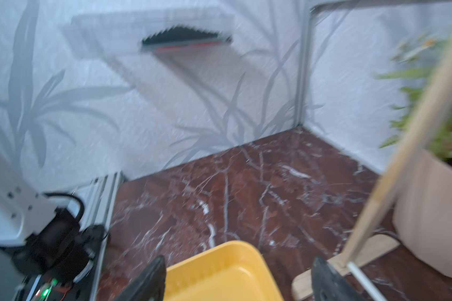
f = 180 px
### If you want to line up with the flower pot at column 446, row 214, is it a left or a right move?
Right

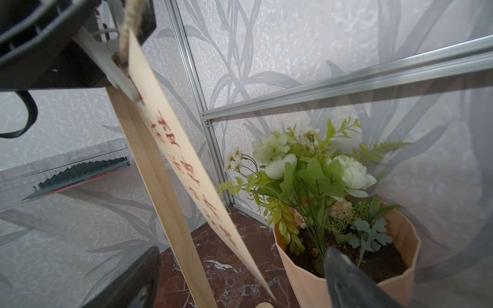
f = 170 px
### If you want to line up with the flower pot at column 309, row 286, is it a left or a right move?
Right

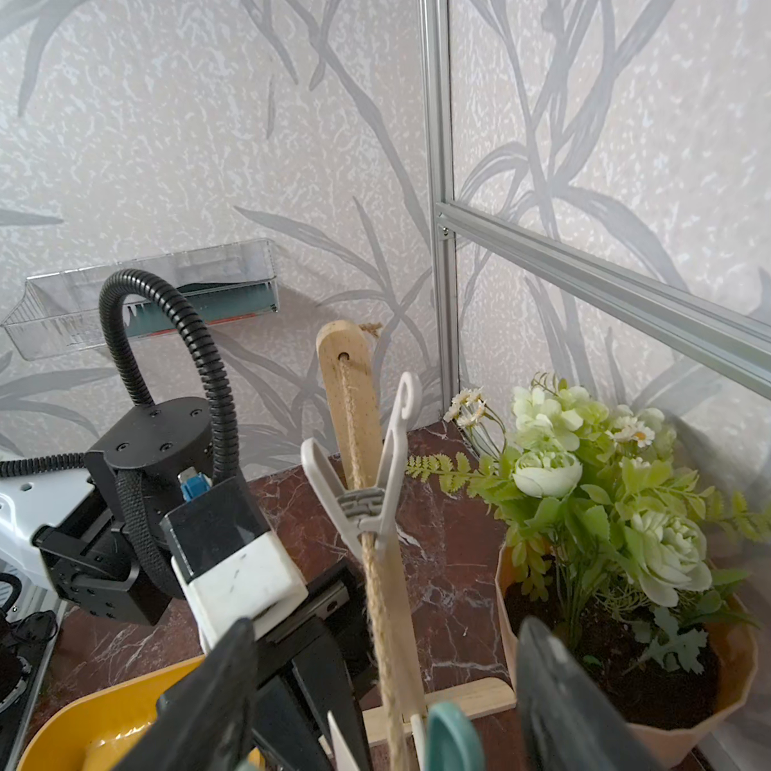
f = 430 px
### If you want to line up with the flower pot at column 734, row 640, is it a left or a right move?
Right

